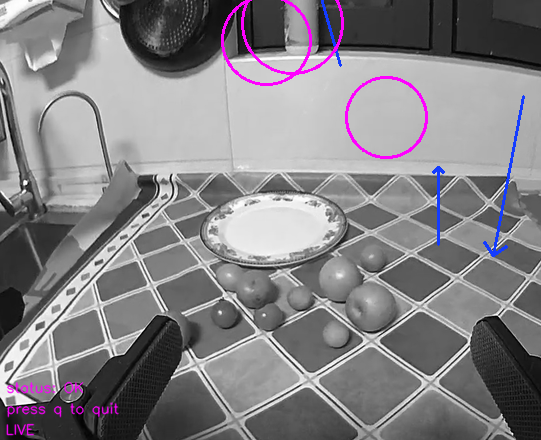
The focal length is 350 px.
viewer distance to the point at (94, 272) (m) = 0.471
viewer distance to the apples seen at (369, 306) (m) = 0.320
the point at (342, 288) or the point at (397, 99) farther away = point at (397, 99)
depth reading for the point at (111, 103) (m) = 0.650
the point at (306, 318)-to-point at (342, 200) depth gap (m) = 0.230
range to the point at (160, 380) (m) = 0.096
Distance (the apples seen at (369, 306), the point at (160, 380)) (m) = 0.260
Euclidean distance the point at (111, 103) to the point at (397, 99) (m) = 0.558
